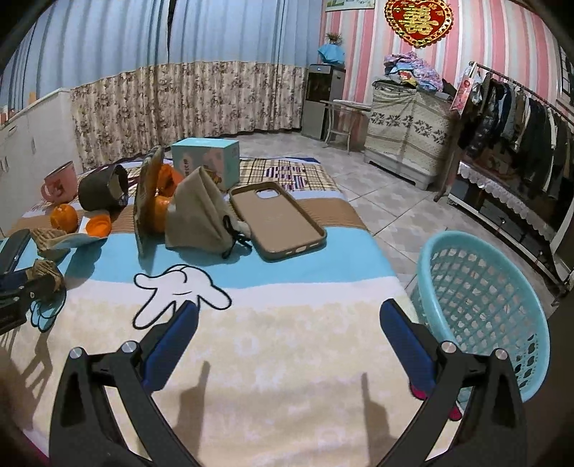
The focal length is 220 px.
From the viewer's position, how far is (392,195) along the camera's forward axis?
152.7cm

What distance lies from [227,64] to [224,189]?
243.0 cm

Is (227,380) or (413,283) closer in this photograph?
(227,380)

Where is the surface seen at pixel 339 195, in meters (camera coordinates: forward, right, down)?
(0.329, 0.079, -0.061)

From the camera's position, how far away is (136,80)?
1324mm

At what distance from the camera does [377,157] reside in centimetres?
195.5

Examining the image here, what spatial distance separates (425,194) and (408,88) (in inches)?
37.76

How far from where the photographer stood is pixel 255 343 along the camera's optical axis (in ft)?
0.471

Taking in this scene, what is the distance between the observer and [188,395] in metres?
0.104

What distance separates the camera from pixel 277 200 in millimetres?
300

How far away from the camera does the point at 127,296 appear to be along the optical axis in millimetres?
155

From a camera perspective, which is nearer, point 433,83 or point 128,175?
point 128,175

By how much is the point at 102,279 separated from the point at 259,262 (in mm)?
170

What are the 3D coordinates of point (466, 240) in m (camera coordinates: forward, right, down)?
(0.247, 0.263, 0.007)

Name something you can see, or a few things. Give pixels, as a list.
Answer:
- turquoise basket [480, 297]

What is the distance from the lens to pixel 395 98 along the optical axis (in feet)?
5.004

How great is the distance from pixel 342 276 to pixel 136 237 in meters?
0.207

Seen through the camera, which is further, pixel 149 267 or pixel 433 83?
pixel 433 83
